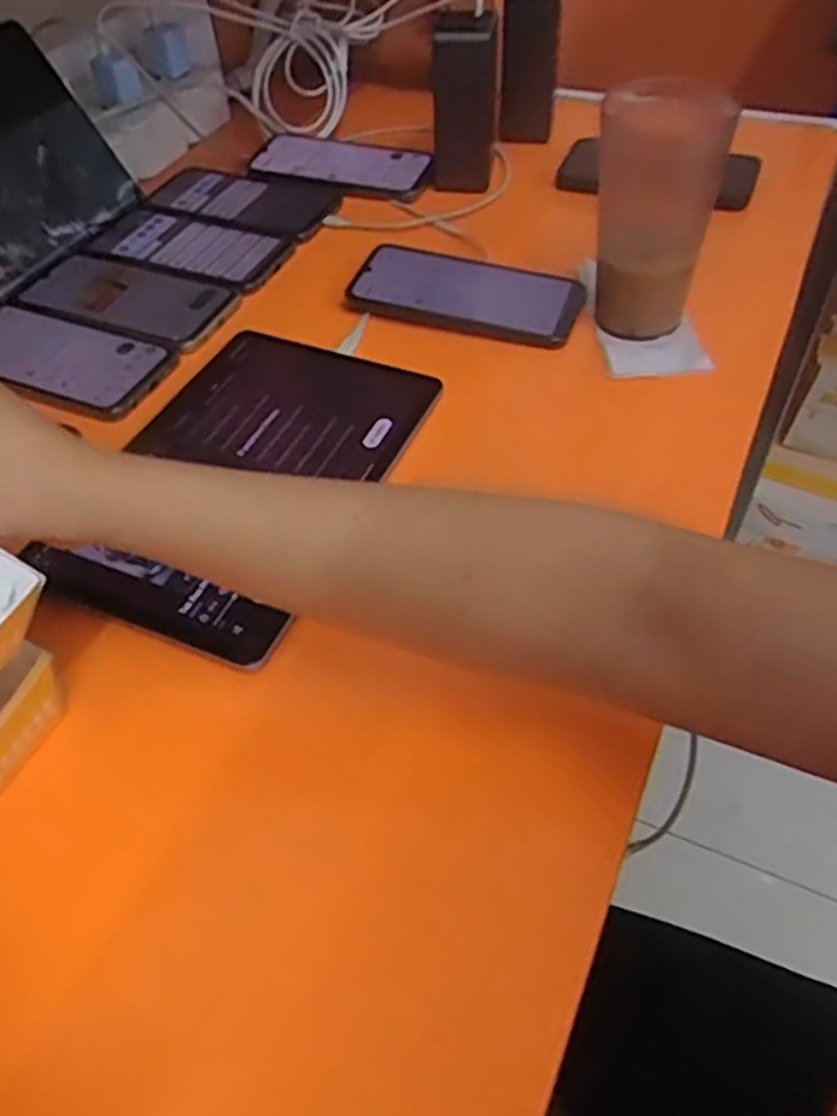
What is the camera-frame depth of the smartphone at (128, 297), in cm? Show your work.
Edges: (37, 278), (216, 326)
Actual span parallel to the image plane ~ 14.7 cm
Span in pixels = sqrt((216 - 37)**2 + (326 - 278)**2) = 185 px
Focal length ~ 800 px
Depth = focal length * actual span / span in pixels = 800 * 14.7 / 185 = 63.6 cm
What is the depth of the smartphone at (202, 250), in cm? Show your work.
Edges: (104, 231), (276, 271)
Actual span parallel to the image plane ~ 15.0 cm
Span in pixels = sqrt((276 - 104)**2 + (271 - 231)**2) = 177 px
Depth = focal length * actual span / span in pixels = 800 * 15.0 / 177 = 67.8 cm
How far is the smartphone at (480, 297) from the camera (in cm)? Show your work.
Edges: (354, 276), (576, 319)
Actual span parallel to the image plane ~ 17.4 cm
Span in pixels = sqrt((576 - 354)**2 + (319 - 276)**2) = 226 px
Depth = focal length * actual span / span in pixels = 800 * 17.4 / 226 = 61.6 cm
